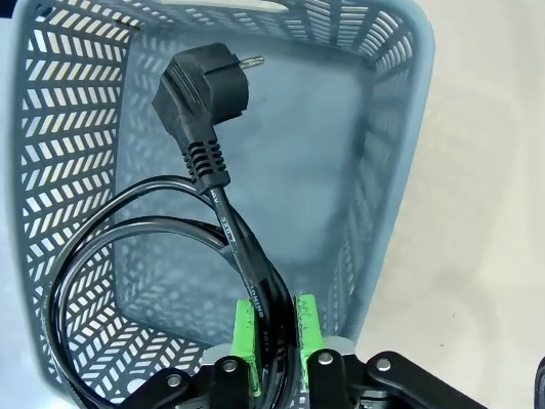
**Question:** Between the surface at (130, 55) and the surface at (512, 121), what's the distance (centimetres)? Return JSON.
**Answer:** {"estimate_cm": 31.4}

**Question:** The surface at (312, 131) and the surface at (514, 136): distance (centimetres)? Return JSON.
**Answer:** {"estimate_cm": 16.4}

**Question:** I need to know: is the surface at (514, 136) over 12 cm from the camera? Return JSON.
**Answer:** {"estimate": true}

